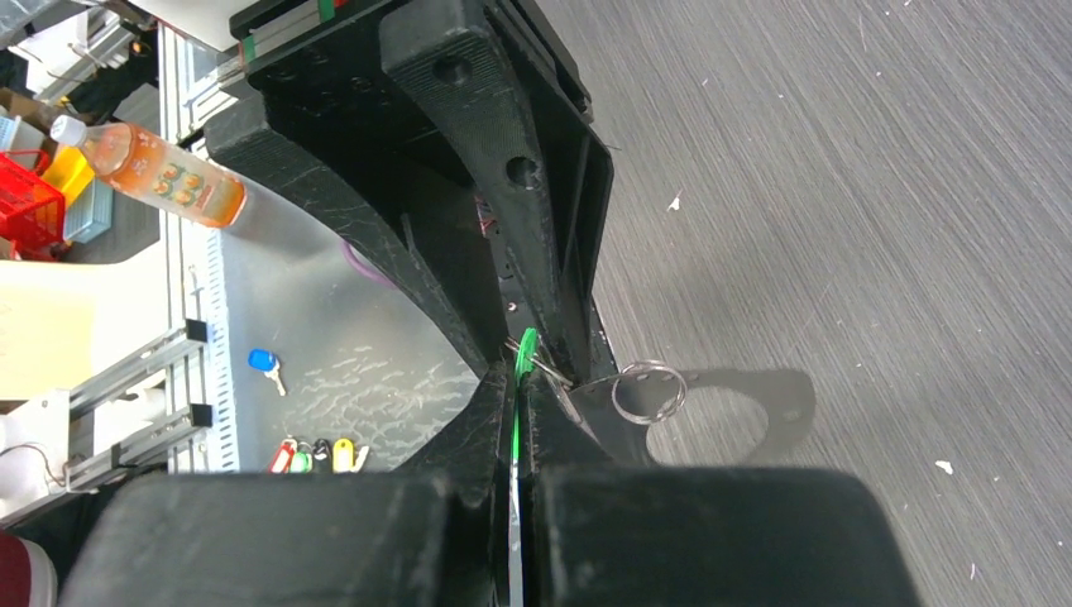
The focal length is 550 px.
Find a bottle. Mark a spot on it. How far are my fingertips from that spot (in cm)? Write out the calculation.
Where the fingertips would meet: at (518, 376), depth: about 14.9 cm
Bottle: at (147, 167), depth: about 62.8 cm
Forward = object depth - fingertip depth = 62.8 - 14.9 = 47.9 cm
Right of the fingertips: about -44.1 cm
Down from the fingertips: about -18.4 cm
Straight-line distance = sqrt(forward^2 + right^2 + down^2) = sqrt(47.9^2 + (-44.1)^2 + (-18.4)^2) = 67.7 cm
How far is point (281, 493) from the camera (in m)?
0.033
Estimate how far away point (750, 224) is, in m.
0.458
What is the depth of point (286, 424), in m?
0.619
